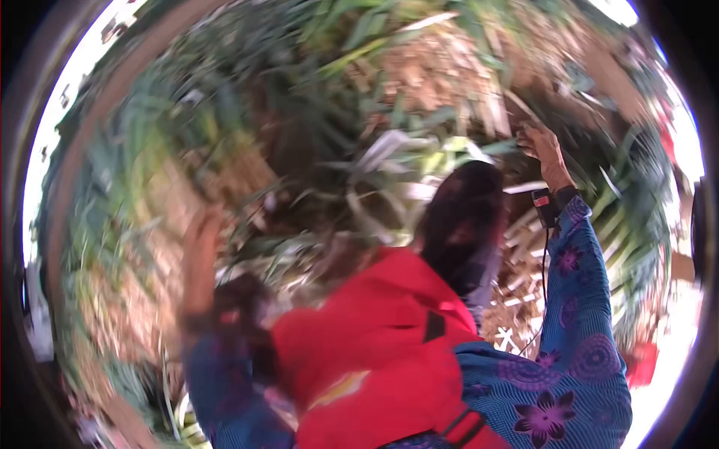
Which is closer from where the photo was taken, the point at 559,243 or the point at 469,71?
the point at 559,243

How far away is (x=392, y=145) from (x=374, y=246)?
30.3 centimetres

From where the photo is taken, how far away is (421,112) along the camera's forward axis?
27.19 inches

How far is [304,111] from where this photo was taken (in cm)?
76.2

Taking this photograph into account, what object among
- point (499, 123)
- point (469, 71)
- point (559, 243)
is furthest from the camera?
point (499, 123)

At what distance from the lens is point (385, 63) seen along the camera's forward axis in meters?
0.64

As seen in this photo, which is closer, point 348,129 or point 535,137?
point 535,137

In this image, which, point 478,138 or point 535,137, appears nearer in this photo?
point 535,137

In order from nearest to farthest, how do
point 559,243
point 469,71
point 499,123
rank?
point 559,243 < point 469,71 < point 499,123

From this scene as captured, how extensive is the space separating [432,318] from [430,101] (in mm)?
704

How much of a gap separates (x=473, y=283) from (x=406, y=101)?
62.8 centimetres

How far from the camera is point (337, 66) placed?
0.69 metres

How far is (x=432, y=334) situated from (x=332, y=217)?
528 millimetres

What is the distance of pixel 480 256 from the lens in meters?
0.35

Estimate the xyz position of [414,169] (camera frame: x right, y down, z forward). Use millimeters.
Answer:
(166, -197, 672)

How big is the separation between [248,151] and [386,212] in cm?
52.6

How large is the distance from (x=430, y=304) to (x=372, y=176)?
42.8cm

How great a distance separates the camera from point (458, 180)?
364 millimetres

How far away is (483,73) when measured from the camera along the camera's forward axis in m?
0.58

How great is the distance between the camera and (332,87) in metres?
0.71

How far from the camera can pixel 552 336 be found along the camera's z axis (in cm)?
26.8

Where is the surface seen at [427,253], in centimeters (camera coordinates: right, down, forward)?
(12.1, 3.6, 40.3)

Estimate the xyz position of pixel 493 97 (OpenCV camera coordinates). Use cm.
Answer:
(55.3, -56.7, 71.5)
